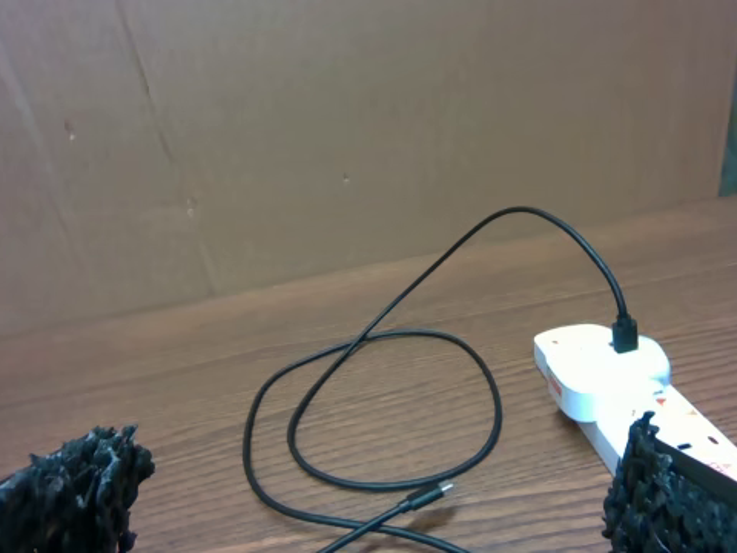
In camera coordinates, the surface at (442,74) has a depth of 55.2 centimetres.
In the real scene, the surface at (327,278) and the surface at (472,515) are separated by 37.4 centimetres, point to point.
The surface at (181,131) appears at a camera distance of 56.3 centimetres.
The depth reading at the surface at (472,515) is 28.8 centimetres.
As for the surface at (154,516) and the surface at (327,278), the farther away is the surface at (327,278).
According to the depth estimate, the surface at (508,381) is 38.6 centimetres from the camera.
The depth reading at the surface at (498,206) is 61.8 centimetres.
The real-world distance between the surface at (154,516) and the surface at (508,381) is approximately 26.9 centimetres.
